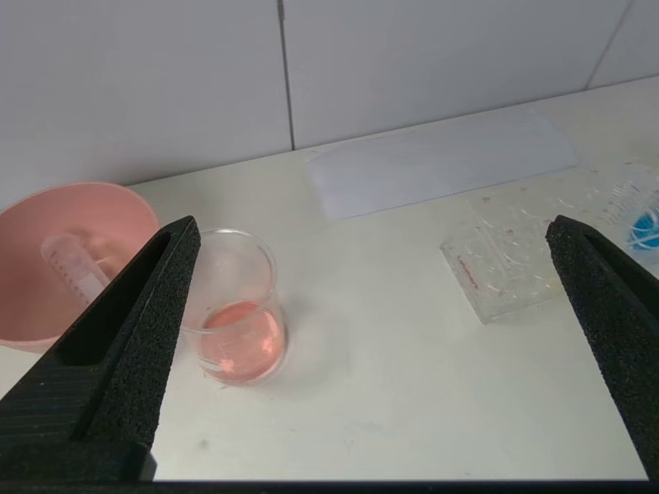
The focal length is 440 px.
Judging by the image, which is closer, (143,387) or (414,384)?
(143,387)

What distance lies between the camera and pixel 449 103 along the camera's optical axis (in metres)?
0.529

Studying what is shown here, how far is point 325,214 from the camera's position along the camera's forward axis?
1.493 ft

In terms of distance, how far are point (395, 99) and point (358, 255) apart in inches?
7.68

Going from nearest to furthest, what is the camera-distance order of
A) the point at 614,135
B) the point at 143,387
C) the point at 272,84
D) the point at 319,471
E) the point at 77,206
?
the point at 143,387, the point at 319,471, the point at 77,206, the point at 272,84, the point at 614,135

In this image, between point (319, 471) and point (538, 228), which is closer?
point (319, 471)

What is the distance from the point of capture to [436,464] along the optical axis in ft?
1.059

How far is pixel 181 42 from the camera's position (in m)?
0.378

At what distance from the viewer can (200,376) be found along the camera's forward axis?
1.188 feet

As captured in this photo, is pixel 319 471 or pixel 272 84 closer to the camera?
pixel 319 471

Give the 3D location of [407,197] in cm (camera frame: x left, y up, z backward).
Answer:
(-8.3, 5.2, -46.6)

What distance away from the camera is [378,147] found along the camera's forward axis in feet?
1.662

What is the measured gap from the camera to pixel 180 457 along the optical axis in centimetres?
32.7

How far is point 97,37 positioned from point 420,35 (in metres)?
0.295

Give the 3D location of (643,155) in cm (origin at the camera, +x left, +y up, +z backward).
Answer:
(-36.6, 10.7, -50.2)

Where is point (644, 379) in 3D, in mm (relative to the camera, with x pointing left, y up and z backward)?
(-58, -24, -80)

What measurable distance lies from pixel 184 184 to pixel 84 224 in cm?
11.1

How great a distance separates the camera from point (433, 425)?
33.8cm

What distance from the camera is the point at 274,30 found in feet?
1.297

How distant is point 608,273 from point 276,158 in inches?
17.26

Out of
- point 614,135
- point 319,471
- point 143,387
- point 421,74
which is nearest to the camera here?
point 143,387

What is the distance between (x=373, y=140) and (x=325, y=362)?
0.269m

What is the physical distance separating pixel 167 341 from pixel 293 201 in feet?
1.228
